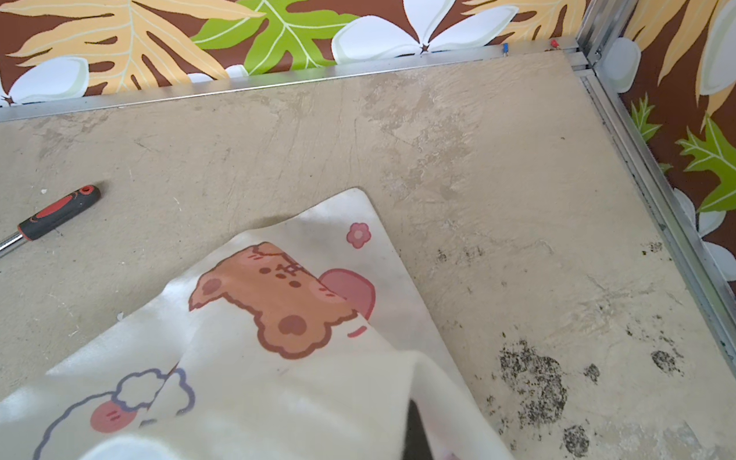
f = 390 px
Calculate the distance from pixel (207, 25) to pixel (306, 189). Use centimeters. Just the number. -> 21.1
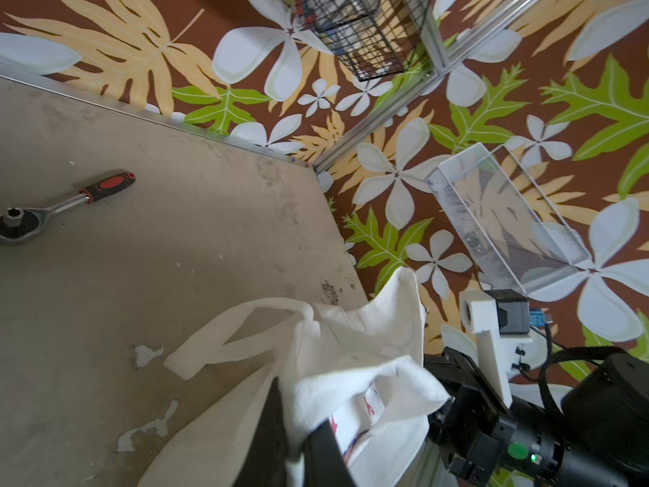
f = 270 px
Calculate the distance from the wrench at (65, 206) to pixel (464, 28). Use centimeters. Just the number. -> 78.4
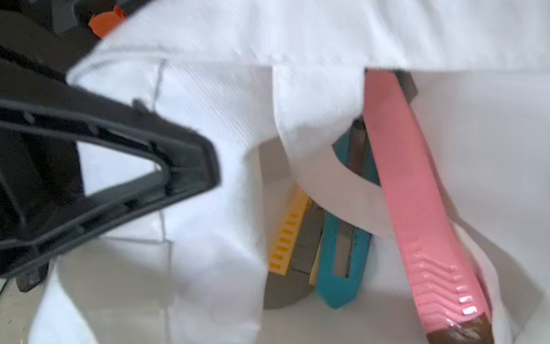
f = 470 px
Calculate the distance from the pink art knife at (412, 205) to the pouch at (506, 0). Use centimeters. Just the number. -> 14.2
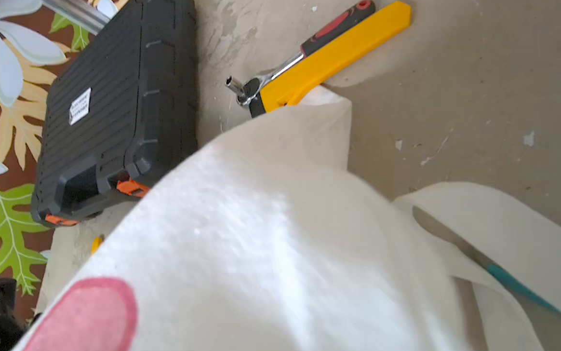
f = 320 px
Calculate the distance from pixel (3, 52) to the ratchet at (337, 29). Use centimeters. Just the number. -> 63.1
